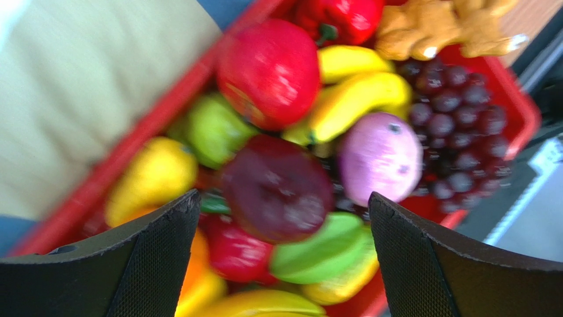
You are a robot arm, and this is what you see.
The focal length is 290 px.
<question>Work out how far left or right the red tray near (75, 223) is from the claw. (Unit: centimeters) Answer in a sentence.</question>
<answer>Compared with the fingertips, the red tray near (75, 223) sits off to the side by 16.7 centimeters left.</answer>
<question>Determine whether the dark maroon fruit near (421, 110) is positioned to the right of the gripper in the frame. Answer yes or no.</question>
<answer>yes</answer>
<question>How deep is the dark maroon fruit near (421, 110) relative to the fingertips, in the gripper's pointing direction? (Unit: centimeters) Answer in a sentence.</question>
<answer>Counting only the direction the gripper points, the dark maroon fruit near (421, 110) is ahead of the jaw tips by 12.0 centimeters.</answer>
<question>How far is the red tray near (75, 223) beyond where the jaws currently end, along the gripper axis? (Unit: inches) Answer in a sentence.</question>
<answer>Ignoring sideways offset, the red tray near (75, 223) is ahead of the fingertips along the tool axis by 1.0 inches.</answer>
